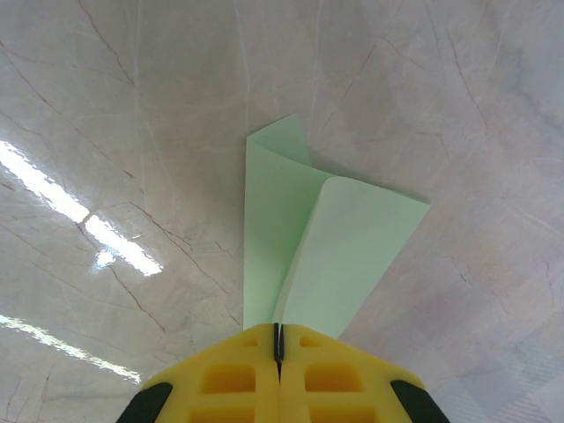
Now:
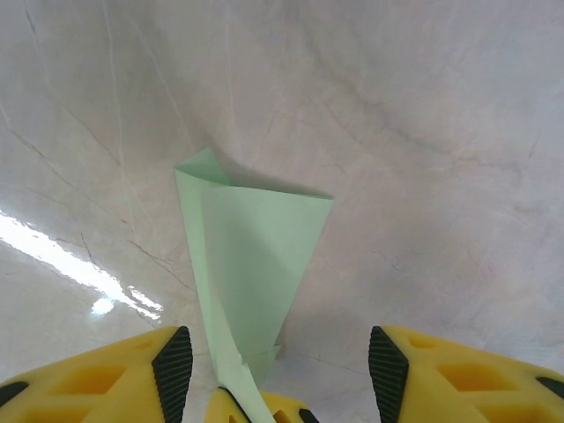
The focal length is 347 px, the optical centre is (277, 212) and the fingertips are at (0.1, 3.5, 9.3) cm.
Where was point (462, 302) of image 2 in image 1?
[518, 324]
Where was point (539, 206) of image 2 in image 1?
out of view
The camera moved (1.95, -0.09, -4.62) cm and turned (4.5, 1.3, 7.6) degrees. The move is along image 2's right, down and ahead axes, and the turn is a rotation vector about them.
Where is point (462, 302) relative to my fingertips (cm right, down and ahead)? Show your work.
In image 1: (518, 324)
Lens distortion: small
Corrected for the turn = (518, 324) rotated by (-4.5, -1.3, -7.6) degrees = (527, 320)
Parallax in x = 527 - 462 = 65 px
Pixels from centre = 527 - 277 = 250 px
Depth = (focal length * move right - pixels from centre * move ahead) / parallax = (347 * 1.95 - 250 * (-4.62)) / 65 = (676.65 - (-1155)) / 65 = 1831.65 / 65 = 28.2 cm
Right of the camera: about 15.2 cm
Down from the camera: about 7.4 cm
From the fingertips = (right, down, depth) - fingertips = (15.2, 7.4, 28.2) - (0.1, 3.5, 9.3) = (15.1, 3.9, 18.9) cm
Between the fingers? no
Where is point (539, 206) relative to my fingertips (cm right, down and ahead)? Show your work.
In image 1: out of view, so can't triangulate
Depth by eye: about 25.6 cm
Right of the camera: about 19.7 cm
Down from the camera: about -0.5 cm
From the fingertips = (right, down, depth) - fingertips = (19.7, -0.5, 25.6) - (0.1, 3.5, 9.3) = (19.6, -4.0, 16.3) cm
Between the fingers? no
